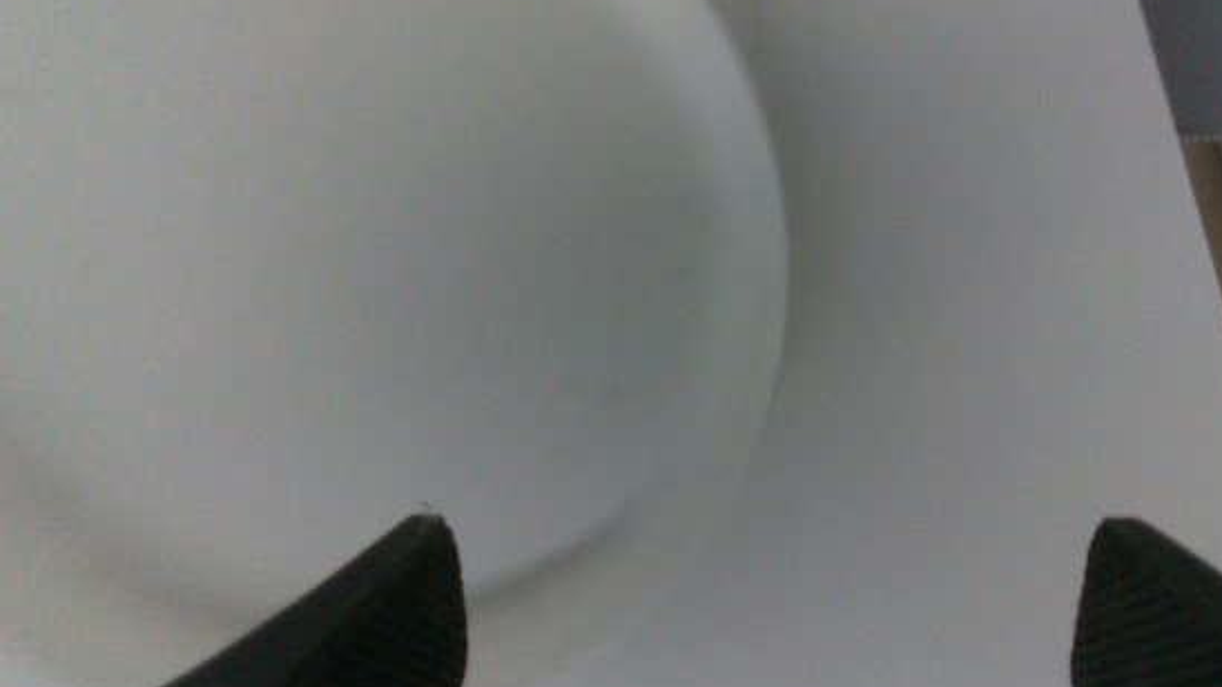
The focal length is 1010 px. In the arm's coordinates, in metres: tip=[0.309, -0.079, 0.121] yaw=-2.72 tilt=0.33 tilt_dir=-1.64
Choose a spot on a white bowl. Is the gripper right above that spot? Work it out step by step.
White bowl: at (382, 264)
Going straight down, the gripper lands at: (665, 450)
Gap right in the image ~ -0.060 m
Gap up in the image ~ 0.041 m
Image right, in the arm's axes = (cos(yaw), sin(yaw)) = (cos(-2.72), sin(-2.72)) = (-0.912, -0.409)
Image up, in the arm's axes = (-sin(yaw), cos(yaw)) = (0.409, -0.912)
Move = gap right * image right + gap up * image up = -0.060 * (-0.912, -0.409) + 0.041 * (0.409, -0.912) = (0.071, -0.013) m
Goal = tip + move = (0.309, -0.079) + (0.071, -0.013) = (0.380, -0.092) m
Distance to move = sqrt(0.071**2 + (-0.013)**2) = 0.072 m
Lined up (within 0.02 m)? 0.072 >= 0.02, so no
